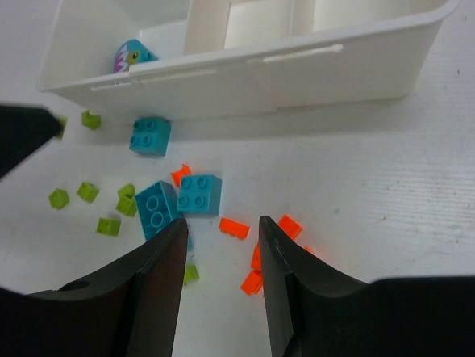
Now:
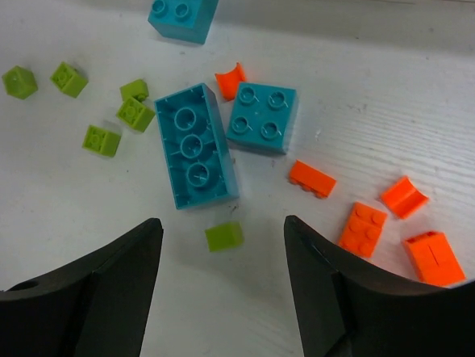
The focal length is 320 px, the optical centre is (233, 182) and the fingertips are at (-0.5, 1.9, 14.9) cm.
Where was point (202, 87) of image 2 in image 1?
[160, 183]
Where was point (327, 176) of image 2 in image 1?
[243, 225]
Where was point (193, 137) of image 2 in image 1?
[158, 214]
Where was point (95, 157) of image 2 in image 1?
[105, 237]
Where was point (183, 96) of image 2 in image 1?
[150, 190]
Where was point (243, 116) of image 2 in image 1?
[183, 196]
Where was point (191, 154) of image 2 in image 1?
[157, 224]
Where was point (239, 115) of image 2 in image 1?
[181, 196]
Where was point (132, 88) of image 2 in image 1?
[124, 190]
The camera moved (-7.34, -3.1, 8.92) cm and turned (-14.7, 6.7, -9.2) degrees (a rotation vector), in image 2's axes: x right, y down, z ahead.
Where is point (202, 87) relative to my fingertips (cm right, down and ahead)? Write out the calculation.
Same point in image 1: (160, 183)
Lens distortion: small
Corrected for the turn = (160, 183) rotated by (14.7, -6.7, 9.2) degrees = (123, 82)
Disparity in x = 123 - 202 = -79 px
Pixels from centre = 123 - 233 = -110 px
Depth = (focal length × move right - pixels from centre × move ahead) / disparity = (320 × (-7.34) - (-110) × 8.92) / (-79) = (-2348.8 - (-981.2)) / (-79) = -1367.6 / (-79) = 17.3 cm
Right of the camera = (x - centre x) × depth / focal length = (202 - 233) × 17.3 / 320 = -1.7 cm
Down from the camera = (y - centre y) × depth / focal length = (87 - 182) × 17.3 / 320 = -5.1 cm
From the fingertips = (right, down, depth) - fingertips = (-1.7, -5.1, 17.3) - (-0.5, 1.9, 14.9) = (-1.2, -7.0, 2.4) cm
Between the fingers? no
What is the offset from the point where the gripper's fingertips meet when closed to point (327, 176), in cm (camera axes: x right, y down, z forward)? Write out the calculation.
Same point in image 1: (243, 225)
Lens distortion: small
Corrected for the turn = (243, 225) rotated by (14.7, -6.7, 9.2) degrees = (205, 141)
Disparity in x = 205 - 327 = -122 px
Pixels from centre = 205 - 233 = -28 px
Depth = (focal length × move right - pixels from centre × move ahead) / disparity = (320 × (-7.34) - (-28) × 8.92) / (-122) = (-2348.8 - (-249.76)) / (-122) = -2099.04 / (-122) = 17.2 cm
Right of the camera = (x - centre x) × depth / focal length = (327 - 233) × 17.2 / 320 = 5.1 cm
Down from the camera = (y - centre y) × depth / focal length = (176 - 182) × 17.2 / 320 = -0.3 cm
From the fingertips = (right, down, depth) - fingertips = (5.1, -0.3, 17.2) - (-0.5, 1.9, 14.9) = (5.6, -2.2, 2.3) cm
Between the fingers? no
